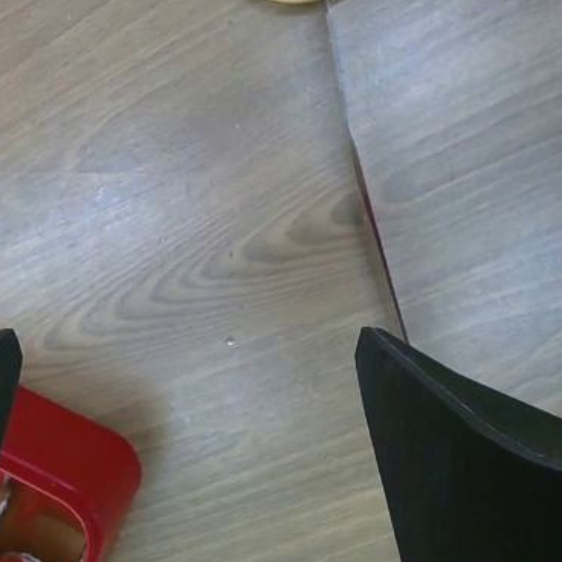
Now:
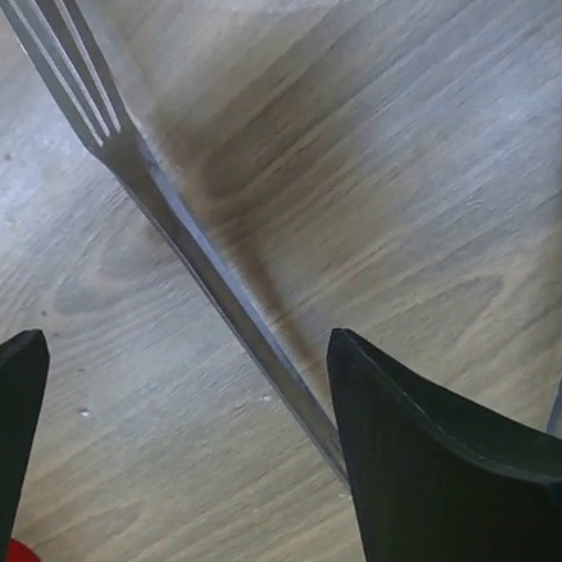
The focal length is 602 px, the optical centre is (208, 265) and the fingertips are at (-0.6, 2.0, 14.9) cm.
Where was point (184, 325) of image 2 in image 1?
[332, 291]
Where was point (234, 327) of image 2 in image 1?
[378, 299]
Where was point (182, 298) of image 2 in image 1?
[338, 269]
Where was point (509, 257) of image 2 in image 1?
out of view
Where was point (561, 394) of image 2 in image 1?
out of view
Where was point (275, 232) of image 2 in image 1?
[423, 237]
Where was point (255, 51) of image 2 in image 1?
[446, 112]
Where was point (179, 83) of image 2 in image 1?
[389, 119]
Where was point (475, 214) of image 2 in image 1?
out of view
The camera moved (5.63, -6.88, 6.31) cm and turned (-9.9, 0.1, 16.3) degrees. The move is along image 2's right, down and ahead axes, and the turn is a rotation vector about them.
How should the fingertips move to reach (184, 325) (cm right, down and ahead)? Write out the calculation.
Match in image 1: (332, 291)
Lens distortion: small
Corrected for the turn = (332, 291) rotated by (9.9, -0.1, -16.3) degrees = (320, 152)
Disparity in y = 152 - 325 = -173 px
Pixels from centre = 152 - 265 = -113 px
Depth = (focal length * move down - pixels from centre * move ahead) / disparity = (602 * (-6.88) - (-113) * 6.31) / (-173) = (-4141.76 - (-713.03)) / (-173) = -3428.73 / (-173) = 19.8 cm
Right of the camera = (x - centre x) * depth / focal length = (184 - 208) * 19.8 / 602 = -0.8 cm
Down from the camera = (y - centre y) * depth / focal length = (325 - 265) * 19.8 / 602 = 2.0 cm
From the fingertips = (right, down, depth) - fingertips = (-0.8, 2.0, 19.8) - (-0.6, 2.0, 14.9) = (-0.2, 0.0, 4.9) cm
Between the fingers? no
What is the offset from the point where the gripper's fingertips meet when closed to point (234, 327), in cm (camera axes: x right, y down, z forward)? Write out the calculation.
Match in image 1: (378, 299)
Lens distortion: small
Corrected for the turn = (378, 299) rotated by (9.9, -0.1, -16.3) degrees = (367, 146)
Disparity in y = 146 - 327 = -181 px
Pixels from centre = 146 - 265 = -119 px
Depth = (focal length * move down - pixels from centre * move ahead) / disparity = (602 * (-6.88) - (-119) * 6.31) / (-181) = (-4141.76 - (-750.89)) / (-181) = -3390.87 / (-181) = 18.7 cm
Right of the camera = (x - centre x) * depth / focal length = (234 - 208) * 18.7 / 602 = 0.8 cm
Down from the camera = (y - centre y) * depth / focal length = (327 - 265) * 18.7 / 602 = 1.9 cm
From the fingertips = (right, down, depth) - fingertips = (0.8, 1.9, 18.7) - (-0.6, 2.0, 14.9) = (1.4, -0.1, 3.8) cm
Between the fingers? no
